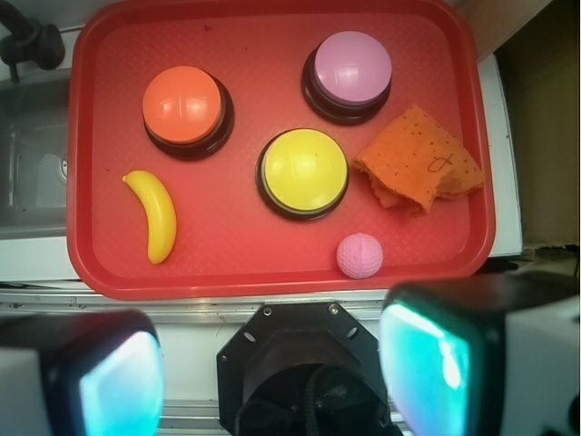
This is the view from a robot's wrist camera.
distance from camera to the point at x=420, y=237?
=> 0.285 meters.
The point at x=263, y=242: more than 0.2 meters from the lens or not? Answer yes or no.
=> Yes.
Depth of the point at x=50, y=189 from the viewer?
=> 0.294 meters.
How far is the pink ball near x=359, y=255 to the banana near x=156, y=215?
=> 0.183 meters.
